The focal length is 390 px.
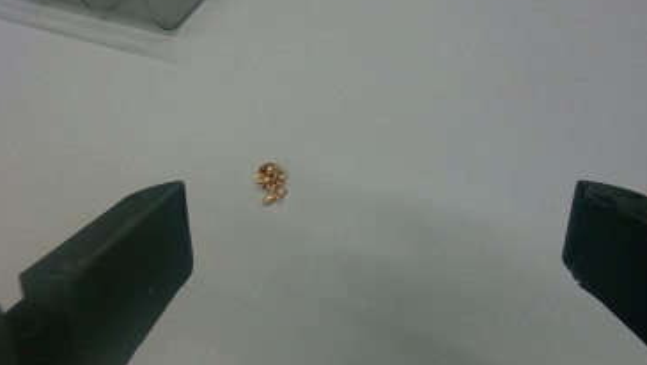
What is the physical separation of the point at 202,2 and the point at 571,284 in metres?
0.301

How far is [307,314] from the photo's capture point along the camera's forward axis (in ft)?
0.559

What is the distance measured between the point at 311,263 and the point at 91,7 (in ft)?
0.823

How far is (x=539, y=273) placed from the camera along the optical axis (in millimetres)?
174

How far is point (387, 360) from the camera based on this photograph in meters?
0.159

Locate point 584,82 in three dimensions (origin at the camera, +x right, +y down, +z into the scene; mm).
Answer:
(164, -63, 232)

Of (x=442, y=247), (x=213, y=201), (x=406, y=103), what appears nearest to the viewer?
(x=442, y=247)

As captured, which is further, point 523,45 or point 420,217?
point 523,45

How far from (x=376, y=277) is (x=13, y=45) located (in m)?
0.302

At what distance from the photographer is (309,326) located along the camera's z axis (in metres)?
0.168

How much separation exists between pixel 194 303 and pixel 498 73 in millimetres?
220

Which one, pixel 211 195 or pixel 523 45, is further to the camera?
pixel 523 45

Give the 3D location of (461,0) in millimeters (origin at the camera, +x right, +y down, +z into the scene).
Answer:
(103, -136, 279)

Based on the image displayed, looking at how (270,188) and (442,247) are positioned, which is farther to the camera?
(270,188)

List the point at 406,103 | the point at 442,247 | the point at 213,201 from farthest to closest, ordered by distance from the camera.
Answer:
the point at 406,103 > the point at 213,201 > the point at 442,247

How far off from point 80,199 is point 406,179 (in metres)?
0.172

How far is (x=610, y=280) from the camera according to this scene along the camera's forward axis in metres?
0.075

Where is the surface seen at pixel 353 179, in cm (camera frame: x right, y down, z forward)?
(1.6, -0.2, 20.5)

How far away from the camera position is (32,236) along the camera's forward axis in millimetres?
198

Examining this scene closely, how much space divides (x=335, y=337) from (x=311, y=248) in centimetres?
4.2

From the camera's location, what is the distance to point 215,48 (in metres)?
0.265

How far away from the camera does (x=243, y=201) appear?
202mm

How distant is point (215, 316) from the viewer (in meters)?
0.172
